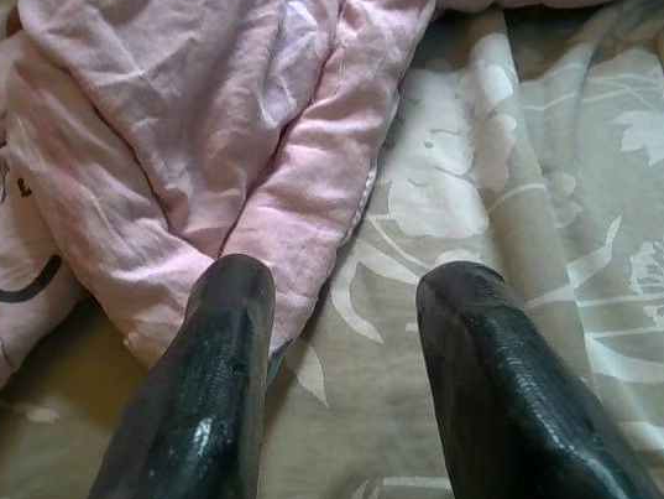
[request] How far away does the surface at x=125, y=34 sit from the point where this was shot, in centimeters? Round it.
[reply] 18 centimeters
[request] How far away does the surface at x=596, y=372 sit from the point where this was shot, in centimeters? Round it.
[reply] 23 centimeters
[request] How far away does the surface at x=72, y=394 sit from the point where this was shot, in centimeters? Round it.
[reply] 20 centimeters
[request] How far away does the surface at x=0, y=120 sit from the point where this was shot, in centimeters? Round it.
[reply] 20 centimeters
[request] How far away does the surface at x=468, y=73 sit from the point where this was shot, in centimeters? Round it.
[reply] 29 centimeters
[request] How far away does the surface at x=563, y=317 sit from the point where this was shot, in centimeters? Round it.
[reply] 23 centimeters
